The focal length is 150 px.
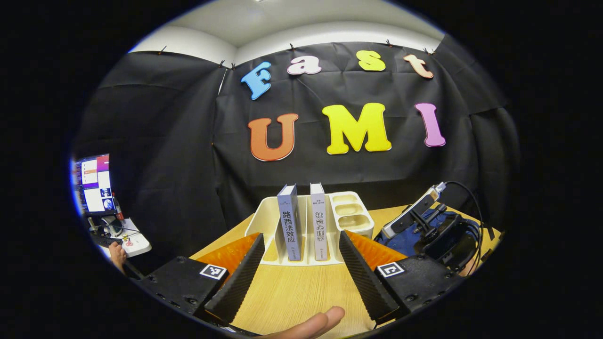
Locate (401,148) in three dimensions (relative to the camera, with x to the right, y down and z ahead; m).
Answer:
(0.515, -0.136, 0.633)

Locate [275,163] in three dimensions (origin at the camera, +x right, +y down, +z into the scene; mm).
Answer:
(-137, -54, 797)

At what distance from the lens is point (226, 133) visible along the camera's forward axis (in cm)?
83.3

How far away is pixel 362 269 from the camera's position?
7.6 centimetres

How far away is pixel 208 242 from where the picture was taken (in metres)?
0.711

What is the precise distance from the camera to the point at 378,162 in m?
0.674

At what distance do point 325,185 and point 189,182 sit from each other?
2.501 ft

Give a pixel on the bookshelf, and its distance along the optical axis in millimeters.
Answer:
(264, 221), 474 millimeters

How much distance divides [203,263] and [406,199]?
0.889m

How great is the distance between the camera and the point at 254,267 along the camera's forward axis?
96 millimetres

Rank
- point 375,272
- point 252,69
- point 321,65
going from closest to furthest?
point 375,272, point 321,65, point 252,69

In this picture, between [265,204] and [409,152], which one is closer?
[265,204]

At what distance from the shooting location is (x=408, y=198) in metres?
0.660

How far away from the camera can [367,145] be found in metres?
0.686

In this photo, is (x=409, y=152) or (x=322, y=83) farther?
(x=322, y=83)

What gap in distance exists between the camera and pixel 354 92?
684 millimetres

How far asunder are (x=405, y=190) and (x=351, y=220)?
50.0 cm

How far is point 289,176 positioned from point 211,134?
23.75 inches
